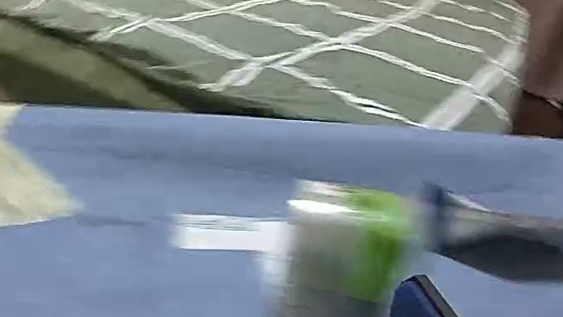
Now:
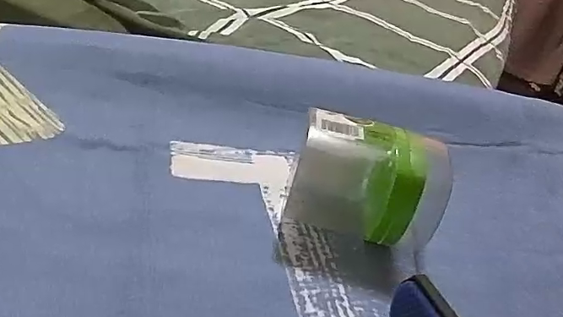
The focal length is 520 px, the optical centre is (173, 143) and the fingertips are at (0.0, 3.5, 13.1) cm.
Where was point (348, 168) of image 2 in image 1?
[339, 233]
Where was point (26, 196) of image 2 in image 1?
[42, 272]
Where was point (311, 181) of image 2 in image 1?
[307, 245]
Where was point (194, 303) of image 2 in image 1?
out of view
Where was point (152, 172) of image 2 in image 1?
[157, 244]
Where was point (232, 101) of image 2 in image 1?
[231, 172]
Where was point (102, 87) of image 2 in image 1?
[112, 167]
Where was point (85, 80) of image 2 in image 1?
[96, 161]
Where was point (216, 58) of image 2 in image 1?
[216, 131]
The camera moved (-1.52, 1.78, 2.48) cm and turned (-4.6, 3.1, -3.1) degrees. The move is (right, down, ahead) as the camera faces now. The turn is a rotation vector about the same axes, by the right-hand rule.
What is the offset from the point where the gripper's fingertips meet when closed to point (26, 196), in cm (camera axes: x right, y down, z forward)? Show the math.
In image 1: (42, 272)
Lens distortion: too large to triangulate
Depth by eye ≈ 23.6 cm
Right of the camera ≈ -6.9 cm
Down from the camera ≈ 2.5 cm
Offset = (right, down, depth) - fingertips = (-6.9, 2.5, 23.6) - (0.0, 3.5, 13.1) = (-6.9, -1.0, 10.5) cm
If I closed now, would that point be between the fingertips? no
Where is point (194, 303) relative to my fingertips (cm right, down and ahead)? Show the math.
In image 1: out of view, so can't triangulate
Depth by eye ≈ 19.8 cm
Right of the camera ≈ 0.8 cm
Down from the camera ≈ 6.3 cm
Offset = (right, down, depth) - fingertips = (0.8, 6.3, 19.8) - (0.0, 3.5, 13.1) = (0.8, 2.8, 6.7) cm
If I closed now, would that point be between the fingertips? no
